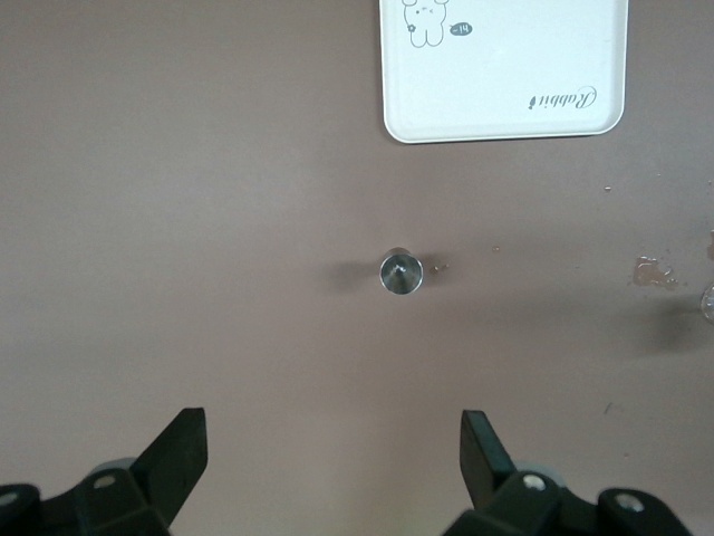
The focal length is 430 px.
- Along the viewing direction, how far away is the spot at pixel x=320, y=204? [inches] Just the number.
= 23.2
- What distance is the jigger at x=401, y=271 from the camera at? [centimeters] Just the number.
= 57.7
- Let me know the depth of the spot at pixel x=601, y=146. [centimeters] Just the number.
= 56.9
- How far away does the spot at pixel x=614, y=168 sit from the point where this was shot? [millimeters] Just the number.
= 573
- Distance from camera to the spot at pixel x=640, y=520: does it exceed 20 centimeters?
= Nope.
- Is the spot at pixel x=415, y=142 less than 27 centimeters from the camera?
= Nope.
